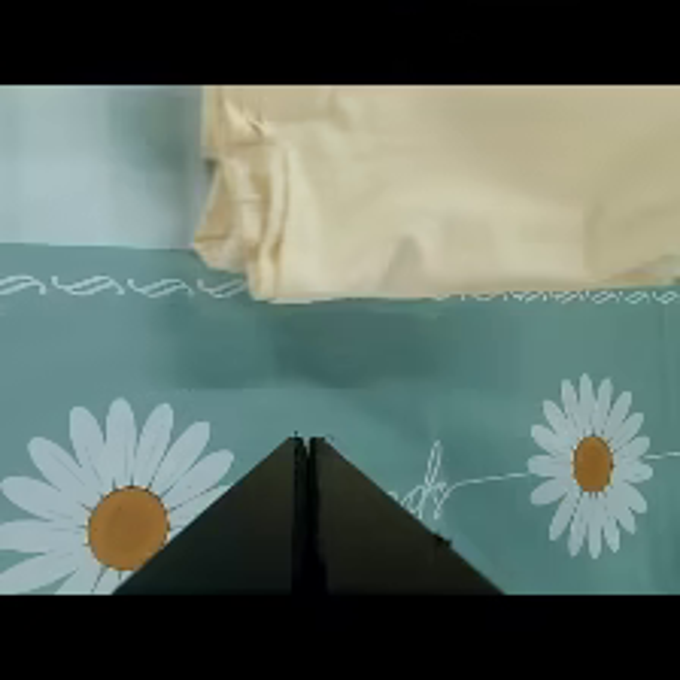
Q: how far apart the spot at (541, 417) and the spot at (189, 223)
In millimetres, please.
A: 255 mm
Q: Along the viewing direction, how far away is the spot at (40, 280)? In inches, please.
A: 13 in
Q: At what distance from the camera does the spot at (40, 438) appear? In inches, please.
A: 13 in
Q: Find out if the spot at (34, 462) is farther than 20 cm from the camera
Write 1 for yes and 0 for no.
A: 1
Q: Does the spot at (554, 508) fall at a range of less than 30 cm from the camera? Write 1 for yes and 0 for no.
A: 0
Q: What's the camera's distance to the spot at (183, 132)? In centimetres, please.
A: 36 cm
